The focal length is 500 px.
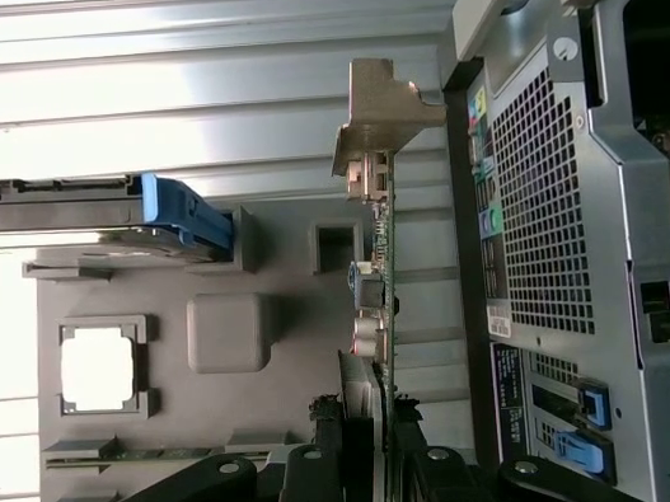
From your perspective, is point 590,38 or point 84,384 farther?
point 84,384

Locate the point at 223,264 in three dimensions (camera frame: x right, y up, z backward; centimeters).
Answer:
(-6.4, -0.8, -28.5)

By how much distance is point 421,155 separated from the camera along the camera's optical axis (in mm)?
335

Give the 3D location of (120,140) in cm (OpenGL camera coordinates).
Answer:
(-14.4, 7.4, -33.8)

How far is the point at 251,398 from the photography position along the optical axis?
317mm

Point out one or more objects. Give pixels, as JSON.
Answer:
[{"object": "gpu", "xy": [378, 277]}]

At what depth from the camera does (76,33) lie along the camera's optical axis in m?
0.344

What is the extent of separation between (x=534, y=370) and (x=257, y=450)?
0.171m

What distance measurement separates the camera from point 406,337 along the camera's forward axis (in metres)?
0.327

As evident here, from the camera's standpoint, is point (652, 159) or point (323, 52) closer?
point (652, 159)

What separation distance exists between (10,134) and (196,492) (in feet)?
1.126

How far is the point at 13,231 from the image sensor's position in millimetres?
176

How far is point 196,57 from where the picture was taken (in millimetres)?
342

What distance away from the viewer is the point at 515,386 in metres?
0.308

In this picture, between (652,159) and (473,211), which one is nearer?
(652,159)

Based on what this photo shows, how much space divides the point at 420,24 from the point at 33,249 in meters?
0.275

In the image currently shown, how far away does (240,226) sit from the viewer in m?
0.289

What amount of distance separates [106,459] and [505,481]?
27.2cm
